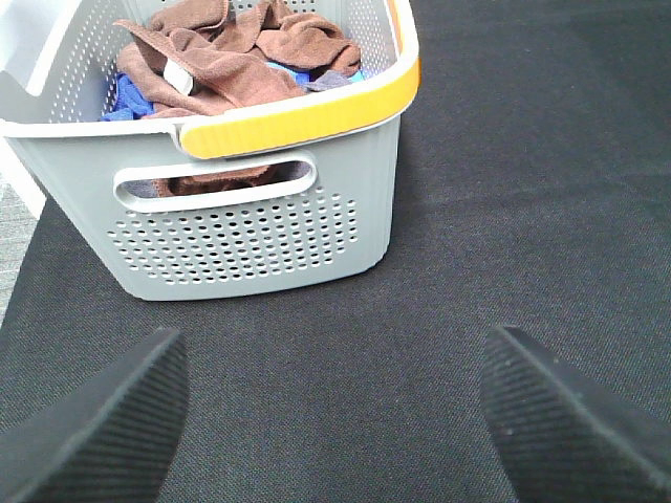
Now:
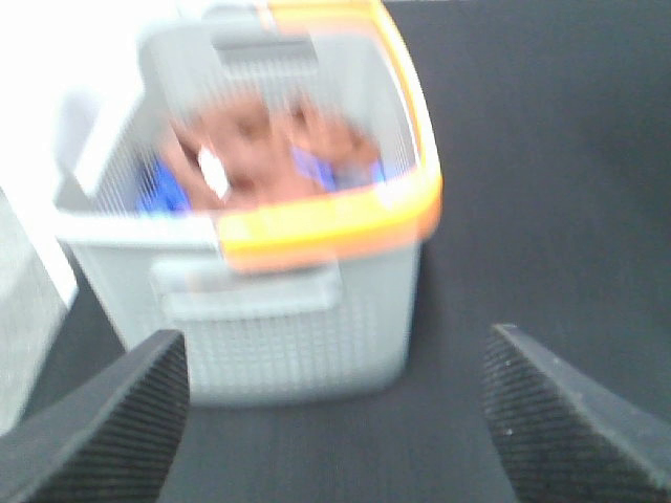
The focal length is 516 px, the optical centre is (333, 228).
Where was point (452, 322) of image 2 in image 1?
[435, 209]
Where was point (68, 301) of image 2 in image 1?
[39, 216]
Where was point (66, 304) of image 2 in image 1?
[37, 219]
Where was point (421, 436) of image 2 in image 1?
[406, 319]
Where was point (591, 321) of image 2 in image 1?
[576, 198]
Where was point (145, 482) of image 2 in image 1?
on the gripper
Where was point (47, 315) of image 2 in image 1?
[17, 230]
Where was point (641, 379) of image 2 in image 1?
[624, 251]
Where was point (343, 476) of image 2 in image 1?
[330, 361]
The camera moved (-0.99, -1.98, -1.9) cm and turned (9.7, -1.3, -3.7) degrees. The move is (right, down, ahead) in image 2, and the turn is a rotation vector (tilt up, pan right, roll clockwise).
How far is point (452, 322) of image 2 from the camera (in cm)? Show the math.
Same point in image 1: (435, 209)
Lens distortion: small
With the camera's turn undone = (435, 209) rotated by (-9.7, 1.3, 3.7) degrees = (446, 304)
Parallax in y = 304 − 322 = -18 px
Pixels from centre = 304 − 228 = 76 px
Depth = (focal length × move down − pixels from centre × move ahead) / parallax = (516 × (-1.98) − 76 × (-1.9)) / (-18) = (-1021.68 − (-144.4)) / (-18) = -877.28 / (-18) = 48.7 cm
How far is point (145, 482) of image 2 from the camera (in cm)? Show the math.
Same point in image 1: it moves with the camera, so can't triangulate
Depth by eye ≈ 9.7 cm
